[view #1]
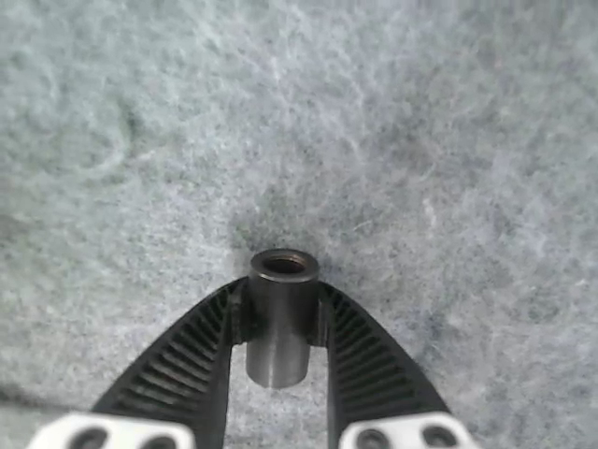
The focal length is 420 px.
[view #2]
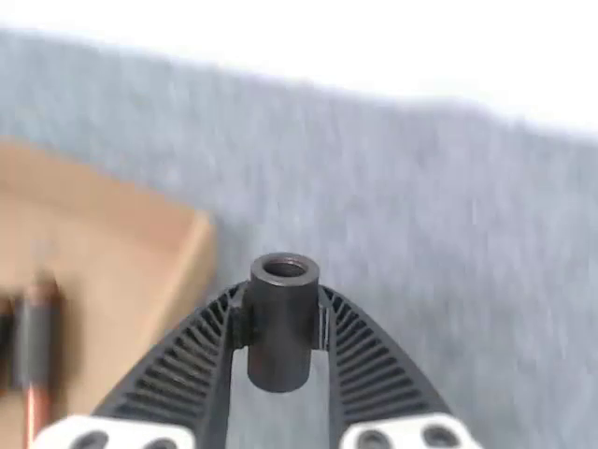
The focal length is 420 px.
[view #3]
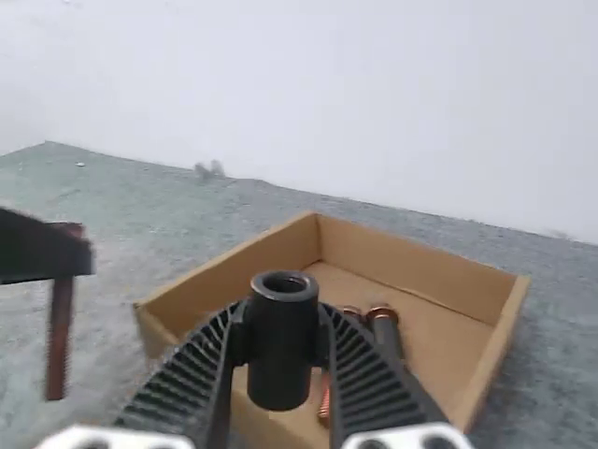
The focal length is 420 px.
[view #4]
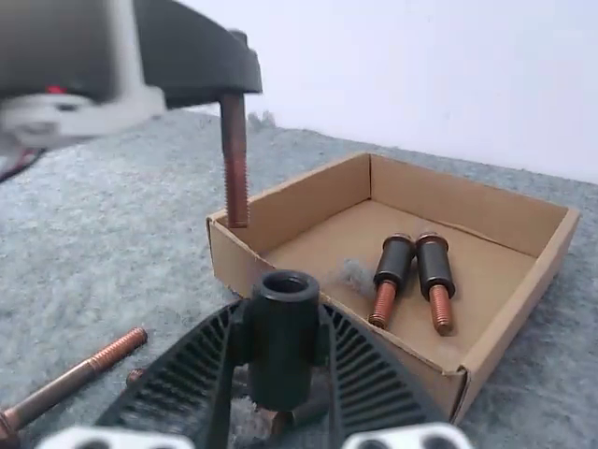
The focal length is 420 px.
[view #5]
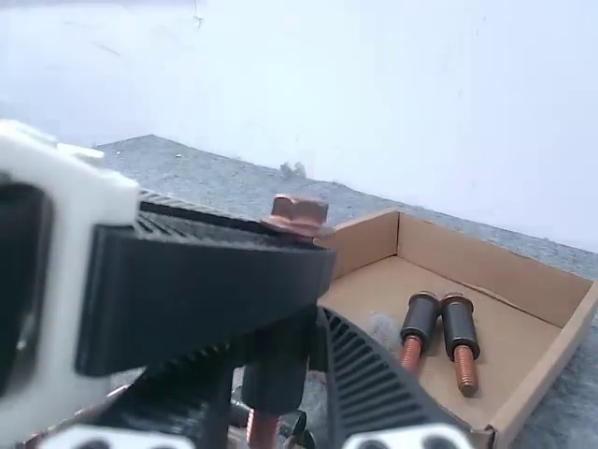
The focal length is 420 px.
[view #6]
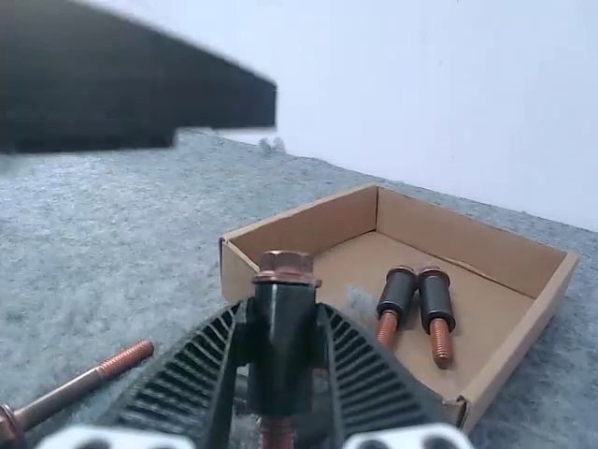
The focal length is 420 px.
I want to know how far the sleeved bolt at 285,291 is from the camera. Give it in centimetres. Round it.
about 11 cm

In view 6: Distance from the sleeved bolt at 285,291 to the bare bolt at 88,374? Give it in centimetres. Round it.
about 13 cm

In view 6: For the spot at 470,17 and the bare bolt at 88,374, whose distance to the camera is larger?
the spot at 470,17

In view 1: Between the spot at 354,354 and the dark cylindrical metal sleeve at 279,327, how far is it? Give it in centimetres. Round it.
about 2 cm

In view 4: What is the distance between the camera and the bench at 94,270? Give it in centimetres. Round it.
about 26 cm

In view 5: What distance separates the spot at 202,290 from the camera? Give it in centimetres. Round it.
about 8 cm

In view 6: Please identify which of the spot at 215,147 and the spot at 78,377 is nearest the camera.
the spot at 78,377

